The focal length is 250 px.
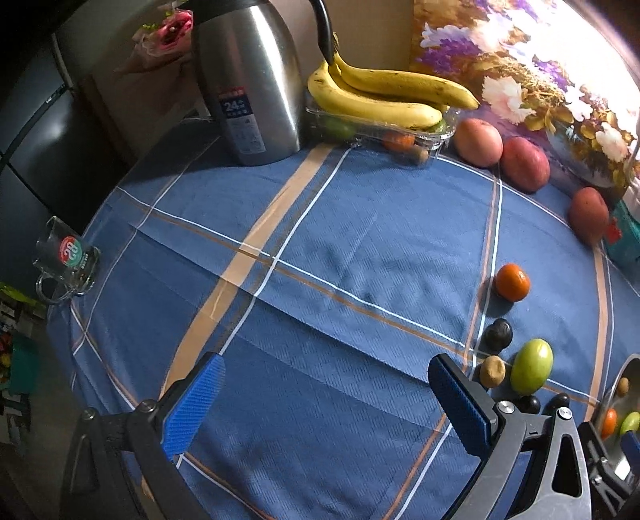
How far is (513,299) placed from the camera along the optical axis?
176 millimetres

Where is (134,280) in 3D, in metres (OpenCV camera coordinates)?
(-0.238, -0.001, 0.242)

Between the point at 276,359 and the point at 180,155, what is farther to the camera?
the point at 180,155

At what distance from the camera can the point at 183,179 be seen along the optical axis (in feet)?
1.004

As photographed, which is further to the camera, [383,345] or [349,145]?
[349,145]

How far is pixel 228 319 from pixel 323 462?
0.150 m

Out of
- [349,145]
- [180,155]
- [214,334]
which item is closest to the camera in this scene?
[214,334]

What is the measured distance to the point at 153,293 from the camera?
23.2cm

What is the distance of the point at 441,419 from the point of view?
0.521 feet

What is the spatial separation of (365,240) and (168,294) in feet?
0.706

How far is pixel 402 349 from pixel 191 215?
11.10 inches

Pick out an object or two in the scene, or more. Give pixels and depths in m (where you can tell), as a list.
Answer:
- glass mug (66, 260)
- steel kettle (248, 80): 0.185 m

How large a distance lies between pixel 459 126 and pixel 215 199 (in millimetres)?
333

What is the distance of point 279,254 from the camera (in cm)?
23.2

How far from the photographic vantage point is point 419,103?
231 millimetres

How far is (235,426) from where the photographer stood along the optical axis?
0.172 metres

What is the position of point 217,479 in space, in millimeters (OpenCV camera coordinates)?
(-94, 176, 150)

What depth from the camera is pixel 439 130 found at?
0.704 feet
